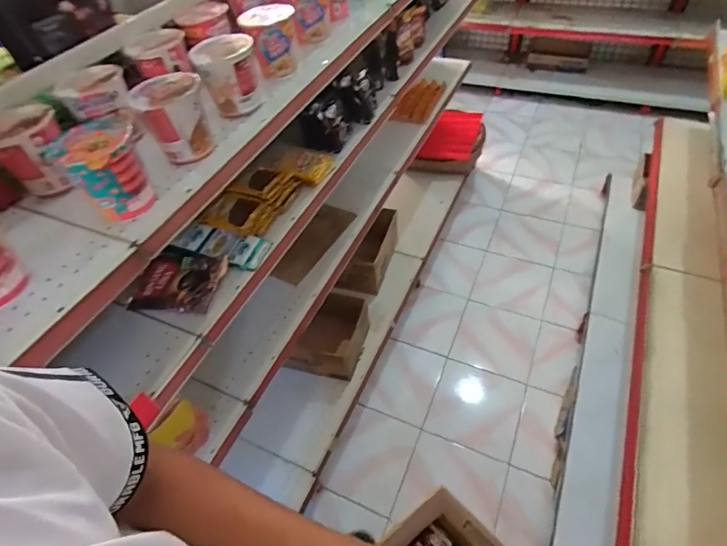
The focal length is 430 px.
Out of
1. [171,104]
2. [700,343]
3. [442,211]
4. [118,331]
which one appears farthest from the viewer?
[442,211]

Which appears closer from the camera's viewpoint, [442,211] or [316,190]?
[316,190]

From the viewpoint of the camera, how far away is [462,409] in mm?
1535

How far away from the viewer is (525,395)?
1.537 m

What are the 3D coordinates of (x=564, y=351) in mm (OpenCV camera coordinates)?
(753, 295, 1620)

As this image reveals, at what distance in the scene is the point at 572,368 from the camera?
61.57 inches

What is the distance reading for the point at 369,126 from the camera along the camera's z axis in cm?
118.9

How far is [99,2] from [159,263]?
1.568 feet

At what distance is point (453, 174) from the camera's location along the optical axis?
2041mm

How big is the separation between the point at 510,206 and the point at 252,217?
1623mm

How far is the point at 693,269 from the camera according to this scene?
1280 millimetres

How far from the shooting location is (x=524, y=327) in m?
1.729

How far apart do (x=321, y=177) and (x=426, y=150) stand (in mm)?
1137

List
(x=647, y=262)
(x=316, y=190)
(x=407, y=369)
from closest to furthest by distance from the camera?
1. (x=316, y=190)
2. (x=647, y=262)
3. (x=407, y=369)

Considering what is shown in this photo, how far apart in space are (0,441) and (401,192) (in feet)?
6.145

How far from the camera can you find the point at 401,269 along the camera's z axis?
5.726ft

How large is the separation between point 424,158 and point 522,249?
61.0 centimetres

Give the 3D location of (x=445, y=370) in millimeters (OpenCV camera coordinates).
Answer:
(315, 372, 1653)

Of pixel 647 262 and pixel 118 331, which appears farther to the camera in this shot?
pixel 647 262

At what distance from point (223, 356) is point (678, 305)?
126.7cm

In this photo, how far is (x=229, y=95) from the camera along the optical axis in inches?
29.48

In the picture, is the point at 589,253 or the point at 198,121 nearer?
the point at 198,121

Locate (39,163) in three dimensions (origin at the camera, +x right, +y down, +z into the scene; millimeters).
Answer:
(-475, -160, 634)
